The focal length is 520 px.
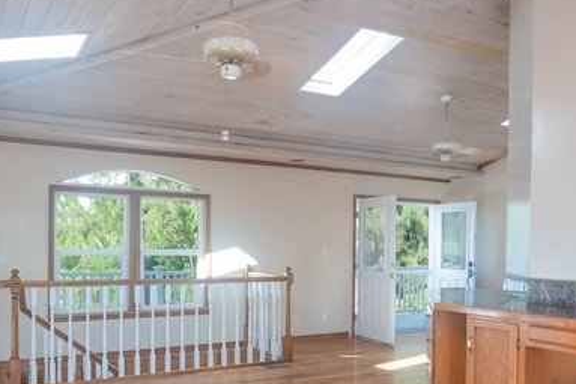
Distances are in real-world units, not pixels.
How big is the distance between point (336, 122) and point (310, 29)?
190 centimetres

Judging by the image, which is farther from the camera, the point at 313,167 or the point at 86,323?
the point at 313,167

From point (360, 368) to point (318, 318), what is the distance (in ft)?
6.08

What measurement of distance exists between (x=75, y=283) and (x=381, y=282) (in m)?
4.00

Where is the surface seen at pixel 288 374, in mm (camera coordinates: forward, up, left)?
(5130, -1835, 0)

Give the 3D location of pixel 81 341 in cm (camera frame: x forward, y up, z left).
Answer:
(566, -165, 228)

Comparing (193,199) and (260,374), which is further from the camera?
(193,199)

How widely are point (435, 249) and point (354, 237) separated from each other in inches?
67.9

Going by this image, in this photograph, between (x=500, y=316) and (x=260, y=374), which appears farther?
(x=260, y=374)

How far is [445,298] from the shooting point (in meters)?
3.52

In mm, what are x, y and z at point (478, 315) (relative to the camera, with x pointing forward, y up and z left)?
(3043, -730, -1126)

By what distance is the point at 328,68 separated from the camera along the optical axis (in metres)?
5.28

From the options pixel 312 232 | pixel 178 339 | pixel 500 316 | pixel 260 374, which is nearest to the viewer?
pixel 500 316

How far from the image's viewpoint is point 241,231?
22.1ft

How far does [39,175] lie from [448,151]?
4.35m

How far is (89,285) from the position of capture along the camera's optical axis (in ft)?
15.6

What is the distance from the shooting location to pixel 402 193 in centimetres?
818

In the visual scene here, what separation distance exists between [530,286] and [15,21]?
3617 mm

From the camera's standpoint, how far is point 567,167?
3.18 m

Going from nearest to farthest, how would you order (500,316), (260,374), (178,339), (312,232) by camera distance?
(500,316), (260,374), (178,339), (312,232)

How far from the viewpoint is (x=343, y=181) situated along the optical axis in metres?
7.62

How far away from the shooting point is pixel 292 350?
5897 millimetres

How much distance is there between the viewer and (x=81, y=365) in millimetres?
5518
